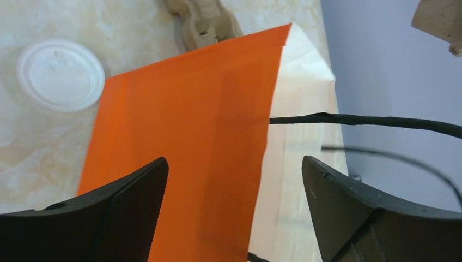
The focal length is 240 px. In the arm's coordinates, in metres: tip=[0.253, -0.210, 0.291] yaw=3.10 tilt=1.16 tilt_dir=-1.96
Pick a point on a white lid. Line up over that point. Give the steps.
White lid: pixel (60, 72)
Where the gripper would land: (127, 167)
Offset right in the picture ≈ -0.099 m
Offset up in the picture ≈ 0.122 m
Picture right, in the arm's axes = (cos(yaw), sin(yaw)) = (cos(3.10), sin(3.10)) = (-0.999, 0.042)
Picture up, in the arm's axes = (-sin(yaw), cos(yaw)) = (-0.042, -0.999)
Move = offset right × picture right + offset up × picture up = -0.099 × (-0.999, 0.042) + 0.122 × (-0.042, -0.999) = (0.094, -0.126) m
Target = tip + move = (0.253, -0.210) + (0.094, -0.126) = (0.347, -0.336) m
Length of the move = √(0.094² + (-0.126)²) = 0.157 m
Lined up before the move (within 0.02 m)? 0.157 ≥ 0.02, so no
